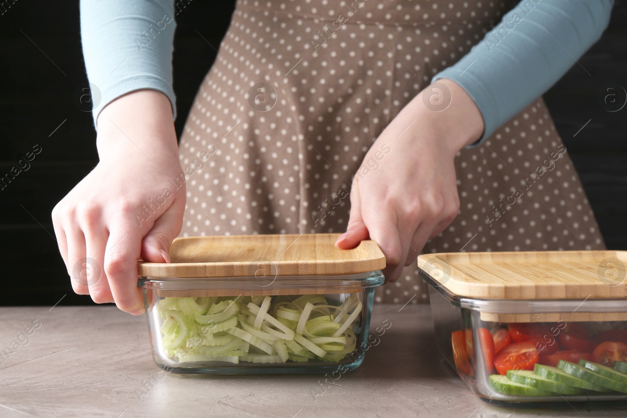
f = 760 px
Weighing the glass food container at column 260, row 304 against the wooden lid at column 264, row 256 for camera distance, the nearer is the glass food container.
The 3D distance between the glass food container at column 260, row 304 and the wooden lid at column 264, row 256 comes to 9.8 centimeters.
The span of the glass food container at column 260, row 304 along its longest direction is 15.2 centimeters.
